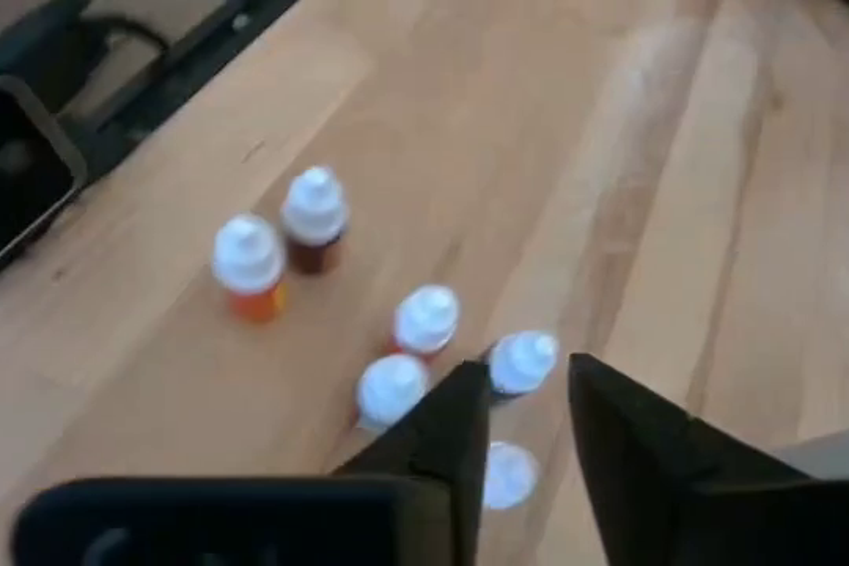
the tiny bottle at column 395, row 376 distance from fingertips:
3.7 centimetres.
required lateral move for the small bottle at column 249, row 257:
Left.
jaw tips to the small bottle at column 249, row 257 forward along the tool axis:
3.0 centimetres.
